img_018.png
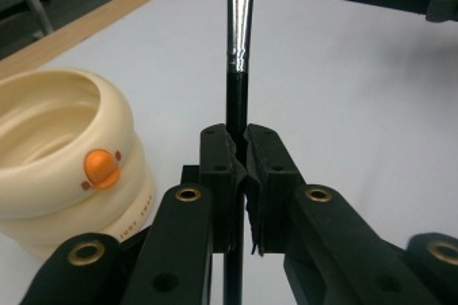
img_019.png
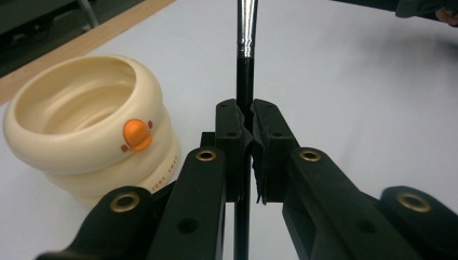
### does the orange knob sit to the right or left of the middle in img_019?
Left

